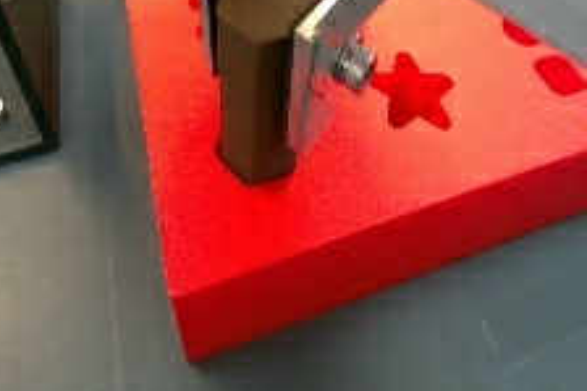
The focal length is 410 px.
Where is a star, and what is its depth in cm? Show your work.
Location: (410, 93)
Edge pixels: (375, 89), (443, 92)
Size in pixels = sqrt((443 - 375)**2 + (92 - 89)**2) = 68 px
Physical size ~ 2.9 cm
Depth = focal length * physical size / size in pixels = 410 * 2.9 / 68 = 17.5 cm
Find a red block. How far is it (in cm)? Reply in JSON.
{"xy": [459, 148], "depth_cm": 16.1}
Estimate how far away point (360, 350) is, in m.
0.175
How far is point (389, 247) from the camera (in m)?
0.160
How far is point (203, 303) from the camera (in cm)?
14.1
